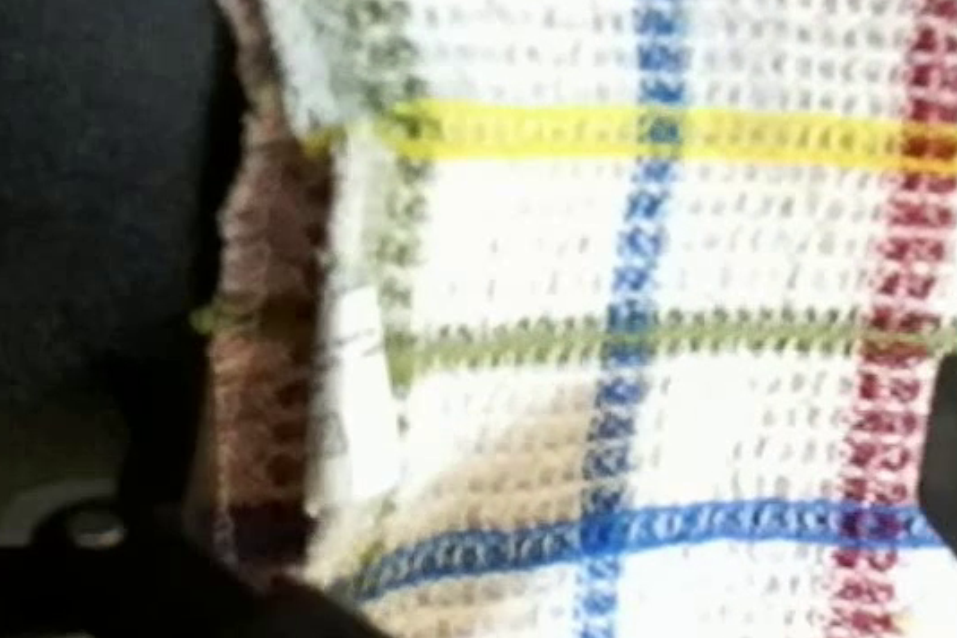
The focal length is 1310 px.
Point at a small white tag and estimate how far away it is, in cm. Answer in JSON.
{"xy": [353, 402], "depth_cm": 16.0}
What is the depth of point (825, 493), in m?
0.20
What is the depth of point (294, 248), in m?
0.16
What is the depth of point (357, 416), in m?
0.16
